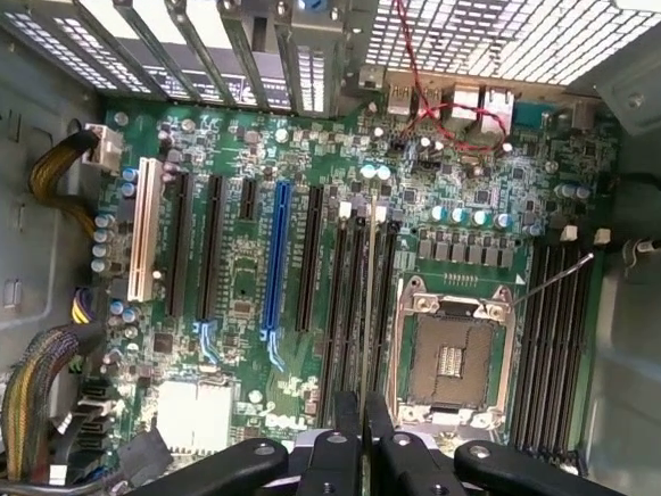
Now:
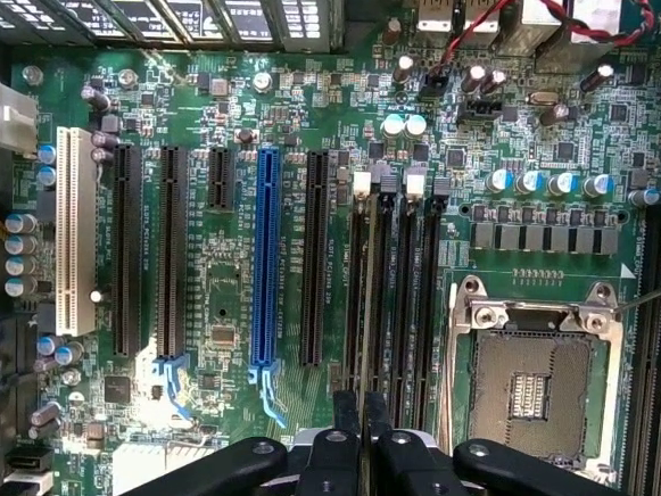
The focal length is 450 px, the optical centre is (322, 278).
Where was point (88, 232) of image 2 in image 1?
[153, 230]
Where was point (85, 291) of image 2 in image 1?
[149, 271]
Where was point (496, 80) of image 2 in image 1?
[437, 147]
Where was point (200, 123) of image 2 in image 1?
[236, 160]
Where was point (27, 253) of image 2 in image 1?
[107, 241]
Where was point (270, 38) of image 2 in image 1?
[288, 106]
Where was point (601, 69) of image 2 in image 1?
[504, 146]
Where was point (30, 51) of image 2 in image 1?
[120, 102]
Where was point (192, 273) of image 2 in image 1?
[223, 263]
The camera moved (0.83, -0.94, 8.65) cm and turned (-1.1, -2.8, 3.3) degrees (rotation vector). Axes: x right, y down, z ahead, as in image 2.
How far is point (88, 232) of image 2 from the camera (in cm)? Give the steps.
Match in image 1: (153, 230)
Lens distortion: small
Without the rotation = (153, 230) rotated by (1.1, 2.8, -3.3) degrees = (175, 231)
Parallax in x = 175 − 88 = 87 px
Pixels from centre = 175 − 322 = -147 px
Depth = (focal length × move right − pixels from centre × move ahead) ÷ parallax = (450 × 0.83 − (-147) × 8.65) ÷ 87 = (373.5 − (-1271.55)) ÷ 87 = 1645.05 ÷ 87 = 18.9 cm
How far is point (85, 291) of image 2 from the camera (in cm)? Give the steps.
Match in image 1: (149, 271)
Lens distortion: small
Without the rotation = (149, 271) rotated by (1.1, 2.8, -3.3) degrees = (173, 272)
Parallax in x = 173 − 85 = 88 px
Pixels from centre = 173 − 322 = -149 px
Depth = (focal length × move right − pixels from centre × move ahead) ÷ parallax = (450 × 0.83 − (-149) × 8.65) ÷ 88 = (373.5 − (-1288.85)) ÷ 88 = 1662.35 ÷ 88 = 18.9 cm
